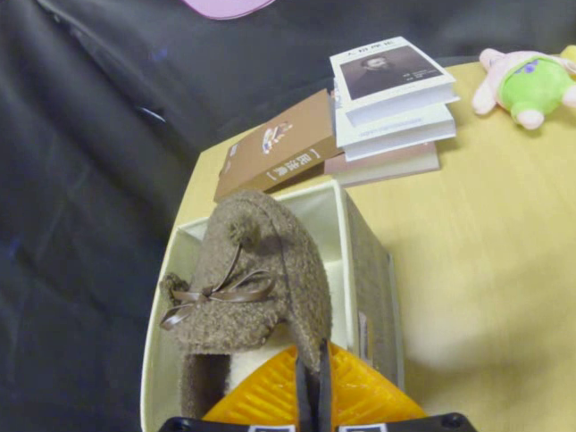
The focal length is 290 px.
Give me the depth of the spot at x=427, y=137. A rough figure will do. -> about 14 in
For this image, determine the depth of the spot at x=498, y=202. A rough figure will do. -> about 12 in
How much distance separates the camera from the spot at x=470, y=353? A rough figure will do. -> about 9 in
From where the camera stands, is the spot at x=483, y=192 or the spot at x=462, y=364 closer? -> the spot at x=462, y=364
